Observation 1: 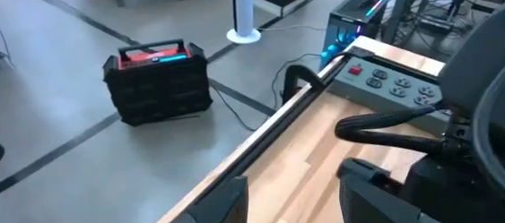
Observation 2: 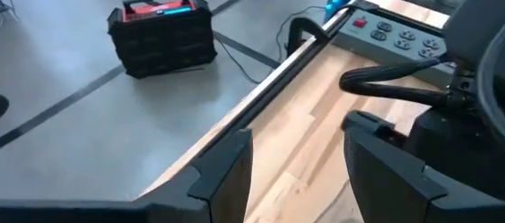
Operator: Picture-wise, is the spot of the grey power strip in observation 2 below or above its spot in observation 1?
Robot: above
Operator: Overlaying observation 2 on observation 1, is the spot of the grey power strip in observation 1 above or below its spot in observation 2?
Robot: below
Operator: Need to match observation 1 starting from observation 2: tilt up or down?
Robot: up
